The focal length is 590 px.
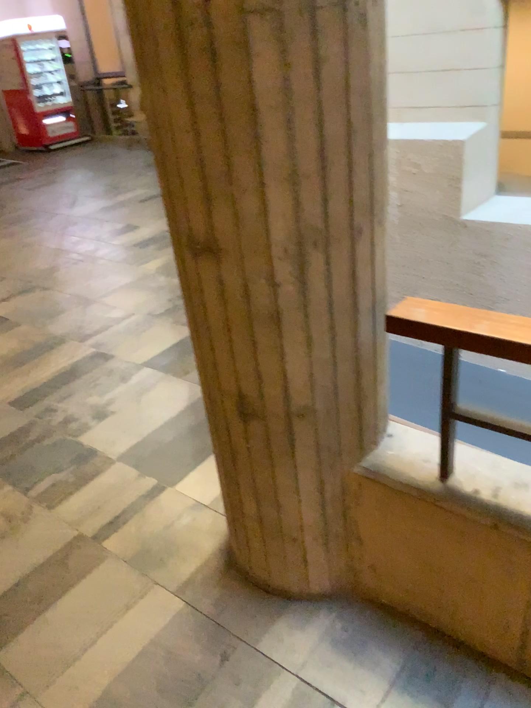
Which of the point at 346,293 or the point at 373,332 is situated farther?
the point at 373,332

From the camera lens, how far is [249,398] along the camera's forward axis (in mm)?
1436

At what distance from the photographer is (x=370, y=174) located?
1270 millimetres

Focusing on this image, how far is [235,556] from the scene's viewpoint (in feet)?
6.03

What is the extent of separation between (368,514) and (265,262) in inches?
30.8

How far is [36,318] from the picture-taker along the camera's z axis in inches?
152

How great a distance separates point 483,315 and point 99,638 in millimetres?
1400

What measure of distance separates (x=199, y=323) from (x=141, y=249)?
3716mm

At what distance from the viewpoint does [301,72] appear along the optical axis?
108 centimetres

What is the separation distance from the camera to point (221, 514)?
206 centimetres

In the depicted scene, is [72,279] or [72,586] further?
[72,279]

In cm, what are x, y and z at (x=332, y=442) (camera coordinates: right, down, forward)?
(17, 25, 150)

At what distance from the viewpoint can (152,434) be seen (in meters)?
2.58

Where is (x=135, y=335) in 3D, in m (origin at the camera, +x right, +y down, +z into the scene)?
(-0.77, -0.07, 3.50)

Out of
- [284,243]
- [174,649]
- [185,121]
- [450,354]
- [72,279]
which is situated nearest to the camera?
[185,121]

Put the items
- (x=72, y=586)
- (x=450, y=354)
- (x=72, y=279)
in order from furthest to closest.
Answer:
(x=72, y=279) → (x=72, y=586) → (x=450, y=354)

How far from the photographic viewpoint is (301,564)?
1.71 meters

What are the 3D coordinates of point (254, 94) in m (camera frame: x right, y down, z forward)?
(-0.02, -0.47, 1.09)

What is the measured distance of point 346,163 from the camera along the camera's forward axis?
1.18 m

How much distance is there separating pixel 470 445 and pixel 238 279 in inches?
30.6

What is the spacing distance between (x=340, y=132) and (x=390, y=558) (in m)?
1.14

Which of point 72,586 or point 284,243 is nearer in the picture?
point 284,243

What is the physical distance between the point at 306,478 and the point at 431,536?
345mm
